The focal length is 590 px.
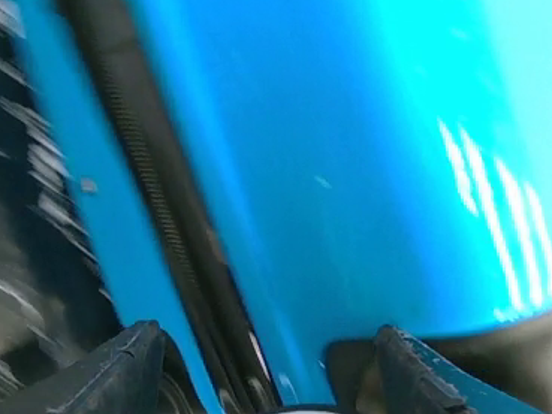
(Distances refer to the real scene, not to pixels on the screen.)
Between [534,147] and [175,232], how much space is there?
0.366 feet

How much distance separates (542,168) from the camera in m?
0.15

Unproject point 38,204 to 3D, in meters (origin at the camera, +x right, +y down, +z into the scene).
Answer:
(-0.116, -0.001, 0.287)

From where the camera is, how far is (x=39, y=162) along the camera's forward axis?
0.29 m

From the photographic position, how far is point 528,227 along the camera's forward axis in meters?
0.14

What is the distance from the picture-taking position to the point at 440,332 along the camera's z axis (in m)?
0.14

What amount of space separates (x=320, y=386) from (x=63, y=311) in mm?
163

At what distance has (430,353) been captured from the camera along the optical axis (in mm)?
122

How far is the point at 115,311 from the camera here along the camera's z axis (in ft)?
0.96

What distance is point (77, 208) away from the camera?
0.972 ft

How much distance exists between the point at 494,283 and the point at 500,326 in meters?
0.01

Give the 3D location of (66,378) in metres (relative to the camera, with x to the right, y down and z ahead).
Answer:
(-0.038, 0.031, 0.102)

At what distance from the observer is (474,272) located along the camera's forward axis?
0.460ft

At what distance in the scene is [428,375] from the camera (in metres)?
0.11

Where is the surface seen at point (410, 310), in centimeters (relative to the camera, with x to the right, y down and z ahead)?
(3.4, 2.6, 14.6)
